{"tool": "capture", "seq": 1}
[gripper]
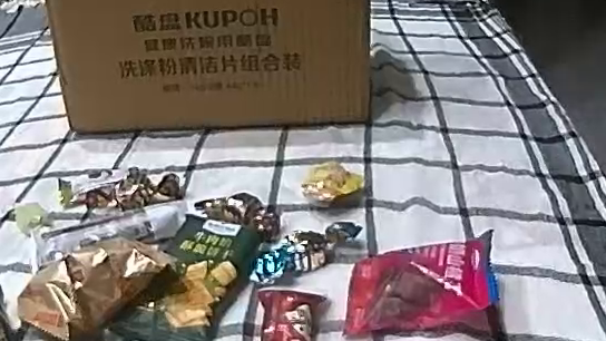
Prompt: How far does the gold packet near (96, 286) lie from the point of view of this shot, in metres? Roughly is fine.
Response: 0.31m.

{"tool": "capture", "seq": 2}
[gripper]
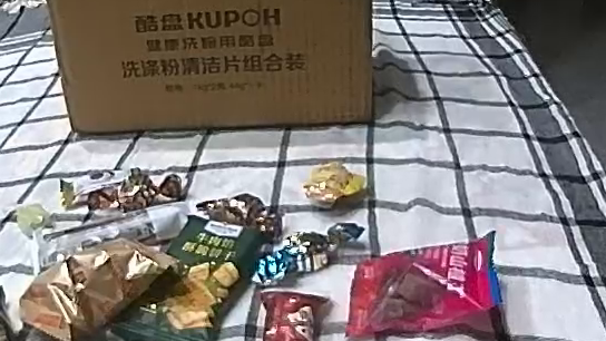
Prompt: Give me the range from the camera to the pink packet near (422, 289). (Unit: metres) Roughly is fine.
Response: 0.32m.

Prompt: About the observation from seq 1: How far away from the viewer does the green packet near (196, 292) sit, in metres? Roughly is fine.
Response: 0.34m.

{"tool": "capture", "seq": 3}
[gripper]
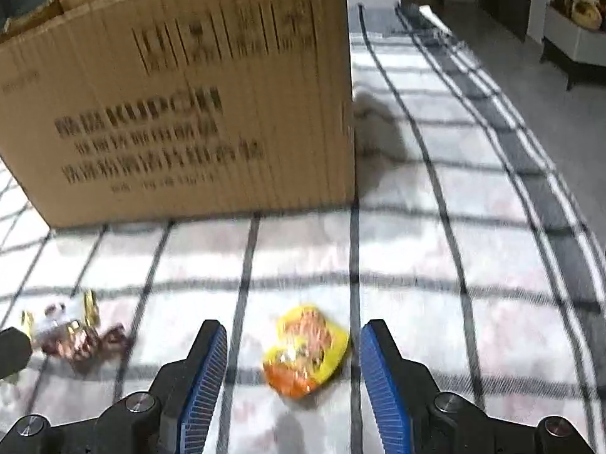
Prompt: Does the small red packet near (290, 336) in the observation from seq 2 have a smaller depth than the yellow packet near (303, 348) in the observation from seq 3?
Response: No.

